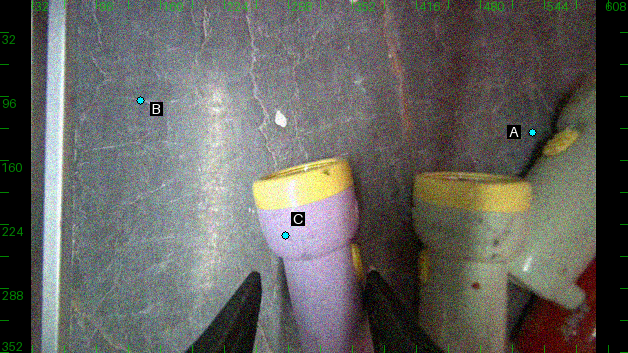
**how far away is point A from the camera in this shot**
12.6 centimetres.

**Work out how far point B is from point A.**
23.8 centimetres.

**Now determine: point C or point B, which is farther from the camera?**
Point B.

